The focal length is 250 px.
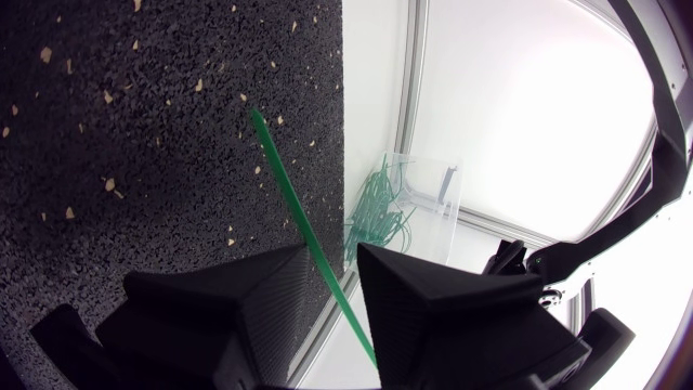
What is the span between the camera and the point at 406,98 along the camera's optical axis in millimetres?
553

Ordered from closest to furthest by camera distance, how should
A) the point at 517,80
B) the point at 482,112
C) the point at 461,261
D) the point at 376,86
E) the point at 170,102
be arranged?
1. the point at 170,102
2. the point at 376,86
3. the point at 517,80
4. the point at 482,112
5. the point at 461,261

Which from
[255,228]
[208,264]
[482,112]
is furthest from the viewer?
[482,112]

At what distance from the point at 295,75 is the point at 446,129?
1.782 feet

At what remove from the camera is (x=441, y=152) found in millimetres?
639

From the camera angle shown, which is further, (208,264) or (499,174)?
(499,174)

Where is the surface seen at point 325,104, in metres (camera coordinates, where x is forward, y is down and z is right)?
(0.205, -0.067, -0.009)

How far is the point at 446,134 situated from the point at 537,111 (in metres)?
0.262

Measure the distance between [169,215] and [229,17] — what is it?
0.098m

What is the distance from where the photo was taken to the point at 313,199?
24.4 centimetres

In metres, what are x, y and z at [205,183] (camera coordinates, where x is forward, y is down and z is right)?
(0.114, 0.001, -0.067)

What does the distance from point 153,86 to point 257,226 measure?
0.121 meters

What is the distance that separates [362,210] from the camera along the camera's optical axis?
40.9 centimetres

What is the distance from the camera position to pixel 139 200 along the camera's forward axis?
7.9 cm

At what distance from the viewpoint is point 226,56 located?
3.91 inches

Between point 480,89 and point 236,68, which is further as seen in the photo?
point 480,89

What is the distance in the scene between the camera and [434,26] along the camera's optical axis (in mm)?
437

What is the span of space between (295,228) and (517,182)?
65.0 cm

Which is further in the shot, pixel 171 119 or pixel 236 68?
pixel 236 68

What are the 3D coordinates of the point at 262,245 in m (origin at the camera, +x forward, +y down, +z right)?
(0.182, 0.049, -0.057)

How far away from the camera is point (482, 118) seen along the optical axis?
519mm

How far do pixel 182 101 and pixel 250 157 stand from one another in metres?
0.060

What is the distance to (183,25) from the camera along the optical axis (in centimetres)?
7.1
